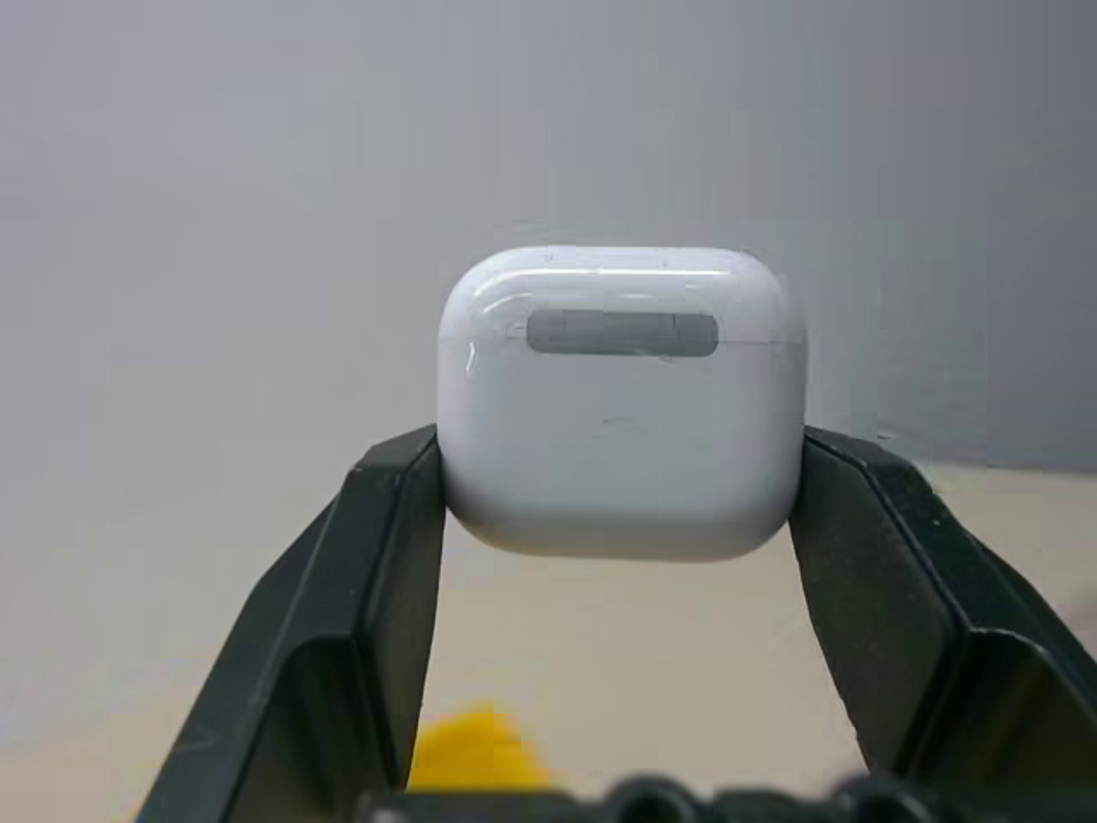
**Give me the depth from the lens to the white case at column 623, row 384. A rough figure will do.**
9 centimeters

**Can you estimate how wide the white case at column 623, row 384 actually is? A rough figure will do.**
5 centimeters

